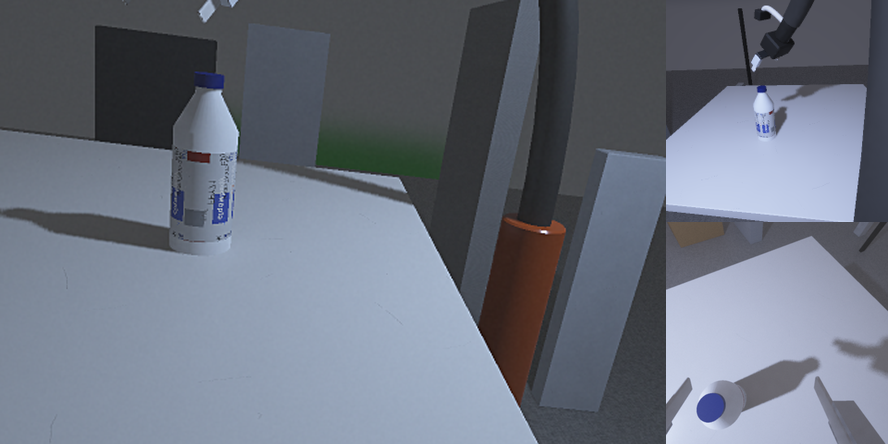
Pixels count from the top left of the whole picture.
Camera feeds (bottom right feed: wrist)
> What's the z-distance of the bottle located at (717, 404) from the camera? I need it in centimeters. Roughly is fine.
approx. 16 cm
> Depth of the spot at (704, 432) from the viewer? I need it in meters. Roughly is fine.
approx. 0.29 m
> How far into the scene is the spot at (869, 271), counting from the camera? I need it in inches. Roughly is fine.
approx. 72 in
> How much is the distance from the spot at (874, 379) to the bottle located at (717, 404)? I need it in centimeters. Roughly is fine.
approx. 41 cm
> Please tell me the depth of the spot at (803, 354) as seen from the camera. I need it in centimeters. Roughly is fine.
approx. 39 cm
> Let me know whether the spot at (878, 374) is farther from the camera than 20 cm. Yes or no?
yes
